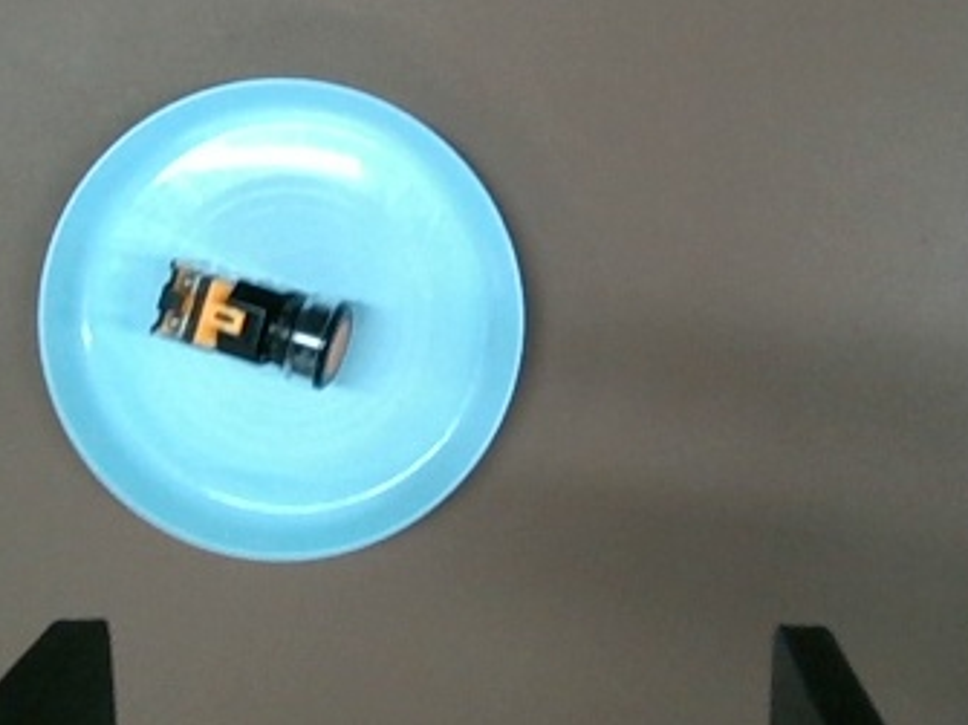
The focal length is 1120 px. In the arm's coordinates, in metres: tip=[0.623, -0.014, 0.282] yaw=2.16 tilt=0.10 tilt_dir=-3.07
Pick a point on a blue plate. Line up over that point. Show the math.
Blue plate: pixel (417, 426)
Where the gripper would land: (454, 419)
Gap right in the image ≈ -0.015 m
Gap up in the image ≈ -0.003 m
Image right, in the arm's axes = (cos(yaw), sin(yaw)) = (cos(2.16), sin(2.16)) = (-0.556, 0.831)
Image up, in the arm's axes = (-sin(yaw), cos(yaw)) = (-0.831, -0.556)
Move = gap right · image right + gap up · image up = -0.015 · (-0.556, 0.831) + (-0.003) · (-0.831, -0.556) = (0.011, -0.011) m
Goal = tip + move = (0.623, -0.014) + (0.011, -0.011) = (0.634, -0.025) m
Distance to move = √(0.011² + (-0.011)²) = 0.016 m
Lined up before the move (within 0.02 m)? 0.016 < 0.02, so yes
